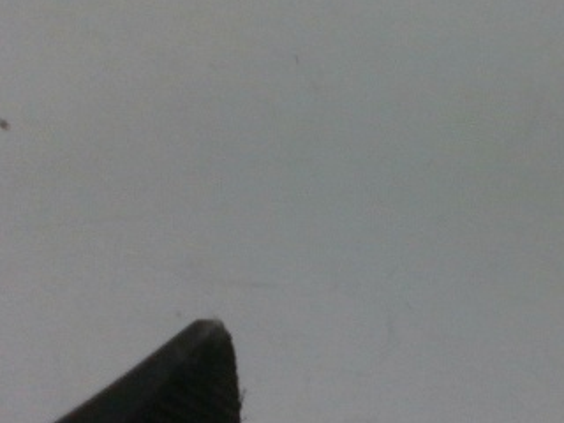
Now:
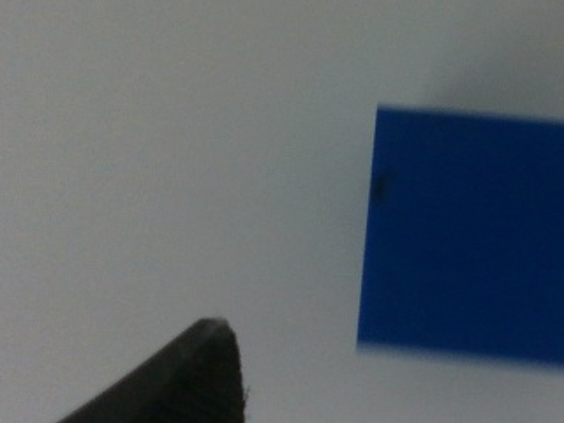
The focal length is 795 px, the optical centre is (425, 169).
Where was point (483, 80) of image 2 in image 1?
out of view
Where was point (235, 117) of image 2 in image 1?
out of view
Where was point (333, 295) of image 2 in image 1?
out of view
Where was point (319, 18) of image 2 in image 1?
out of view
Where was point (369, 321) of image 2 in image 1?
out of view
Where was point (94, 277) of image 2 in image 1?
out of view
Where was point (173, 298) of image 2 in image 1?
out of view
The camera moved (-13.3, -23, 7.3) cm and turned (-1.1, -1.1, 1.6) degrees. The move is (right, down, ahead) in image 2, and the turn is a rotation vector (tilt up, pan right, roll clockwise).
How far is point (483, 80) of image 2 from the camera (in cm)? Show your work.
Match in image 1: out of view, so can't triangulate
Depth by eye ~ 21.8 cm
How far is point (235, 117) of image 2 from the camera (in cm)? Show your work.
Match in image 1: out of view, so can't triangulate
Depth by eye ~ 22.4 cm
